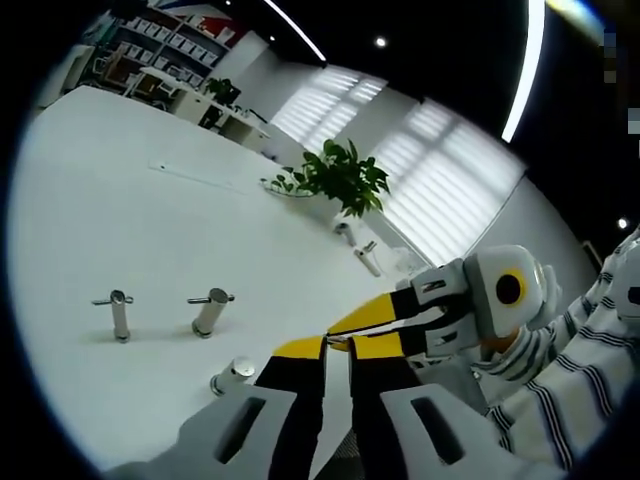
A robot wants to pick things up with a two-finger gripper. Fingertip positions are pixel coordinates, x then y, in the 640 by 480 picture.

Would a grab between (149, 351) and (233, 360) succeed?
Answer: No

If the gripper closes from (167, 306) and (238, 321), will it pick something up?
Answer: Yes

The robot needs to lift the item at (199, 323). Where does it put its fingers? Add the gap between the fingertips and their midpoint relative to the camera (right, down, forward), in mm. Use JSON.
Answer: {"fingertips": [[203, 294], [217, 332]], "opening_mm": 47, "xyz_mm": [-125, 68, 179]}

